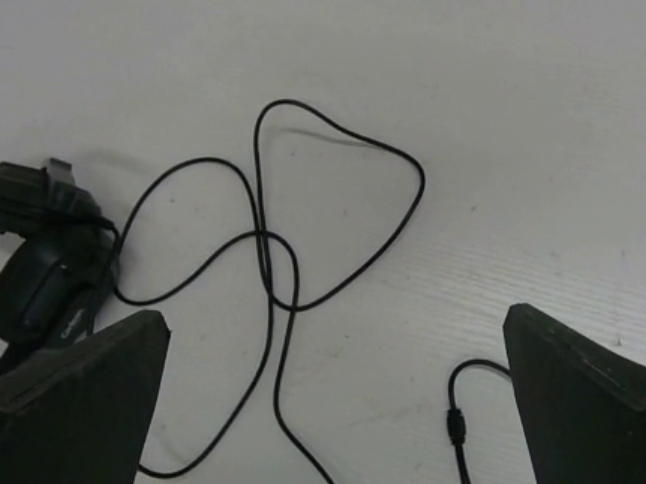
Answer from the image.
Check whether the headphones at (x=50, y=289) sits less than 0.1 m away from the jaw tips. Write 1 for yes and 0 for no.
0
